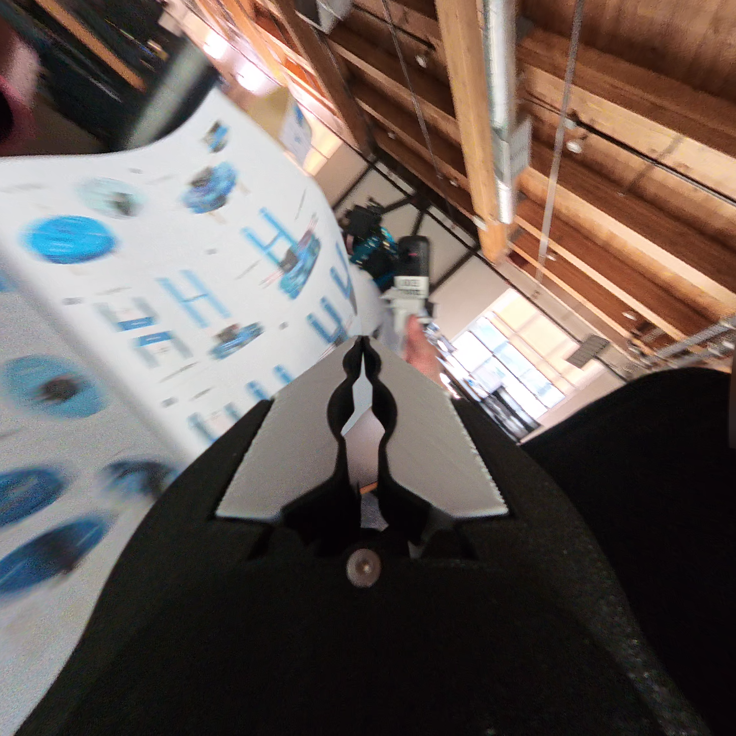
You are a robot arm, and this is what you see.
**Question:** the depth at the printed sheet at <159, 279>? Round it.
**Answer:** 0.24 m

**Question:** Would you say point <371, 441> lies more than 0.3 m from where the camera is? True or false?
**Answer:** True

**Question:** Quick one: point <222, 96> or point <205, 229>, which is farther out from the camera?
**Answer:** Point <222, 96>

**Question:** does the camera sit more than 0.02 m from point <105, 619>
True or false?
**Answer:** True

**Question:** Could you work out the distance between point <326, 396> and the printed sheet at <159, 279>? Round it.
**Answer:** 0.22 m

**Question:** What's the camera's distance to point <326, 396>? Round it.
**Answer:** 0.10 m

